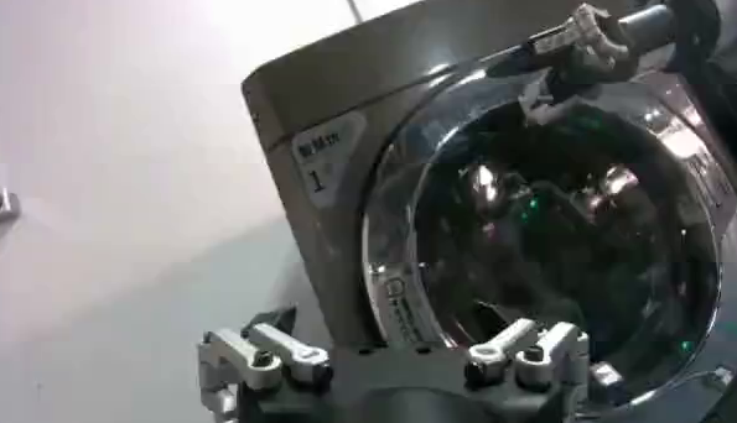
Guess how far the door at x=555, y=233 is from the lens.
Options: 37 inches | 10 inches | 15 inches | 24 inches
Answer: 24 inches
Estimate depth: the spot at x=654, y=243.
Options: 44 inches | 23 inches
Answer: 23 inches
What depth does the camera see the spot at x=180, y=231 at?
Options: 51 inches | 97 inches
Answer: 51 inches
depth of the spot at x=109, y=177 relative to the spot at x=396, y=132, how much more
Options: 16 inches | 49 inches | 28 inches | 86 inches
Answer: 28 inches
how far away is the spot at x=328, y=73 from the camera in this shot
Options: 25 inches | 65 inches | 16 inches | 41 inches
Answer: 25 inches
